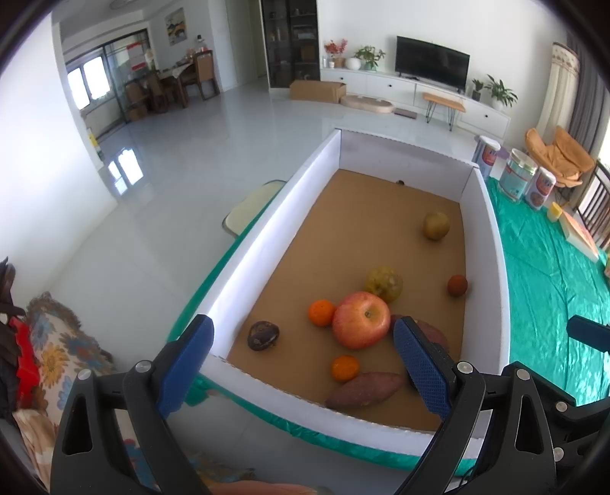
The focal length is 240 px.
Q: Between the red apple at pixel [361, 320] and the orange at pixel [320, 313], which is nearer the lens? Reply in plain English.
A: The red apple.
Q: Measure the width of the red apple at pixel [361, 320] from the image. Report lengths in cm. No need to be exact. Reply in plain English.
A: Best guess: 7 cm.
